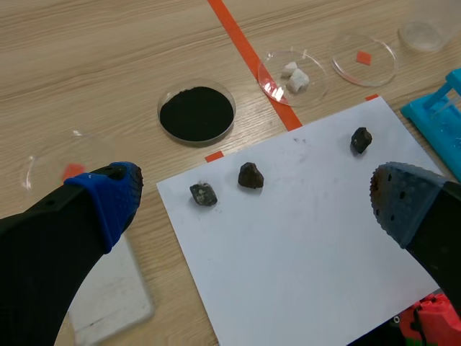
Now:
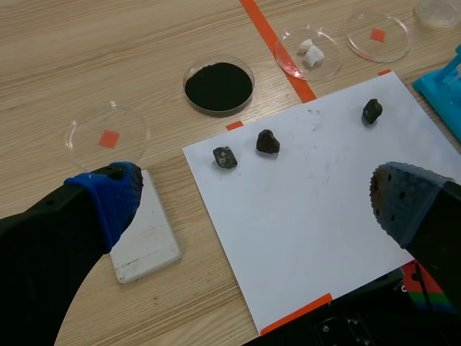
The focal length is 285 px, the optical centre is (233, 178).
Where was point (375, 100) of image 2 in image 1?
[364, 129]
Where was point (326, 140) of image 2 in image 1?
[314, 172]
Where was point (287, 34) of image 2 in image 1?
[270, 56]
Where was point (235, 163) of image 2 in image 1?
[215, 200]
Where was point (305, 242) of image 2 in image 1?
[293, 289]
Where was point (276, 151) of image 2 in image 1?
[260, 185]
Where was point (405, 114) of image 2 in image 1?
[395, 142]
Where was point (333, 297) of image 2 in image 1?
out of view
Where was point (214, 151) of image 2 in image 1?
[191, 187]
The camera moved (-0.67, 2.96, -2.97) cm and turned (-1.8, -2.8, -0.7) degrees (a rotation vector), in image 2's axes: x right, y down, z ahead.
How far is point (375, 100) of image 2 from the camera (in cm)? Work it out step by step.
Same point in image 1: (364, 129)
Lens distortion: small
Without the rotation = (364, 129) rotated by (1.8, 2.8, 0.7) degrees = (383, 120)
Disparity in y = 120 - 100 = 20 px
Pixels from centre = 120 - 178 = -58 px
Depth = (focal length * move down - pixels from centre * move ahead) / disparity = (285 * 2.96 - (-58) * (-2.97)) / 20 = (843.6 - 172.26) / 20 = 671.34 / 20 = 33.6 cm
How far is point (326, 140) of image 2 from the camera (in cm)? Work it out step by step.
Same point in image 1: (314, 172)
Lens distortion: small
Without the rotation = (314, 172) rotated by (1.8, 2.8, 0.7) degrees = (330, 164)
Disparity in y = 164 - 140 = 24 px
Pixels from centre = 164 - 178 = -14 px
Depth = (focal length * move down - pixels from centre * move ahead) / disparity = (285 * 2.96 - (-14) * (-2.97)) / 24 = (843.6 - 41.58) / 24 = 802.02 / 24 = 33.4 cm
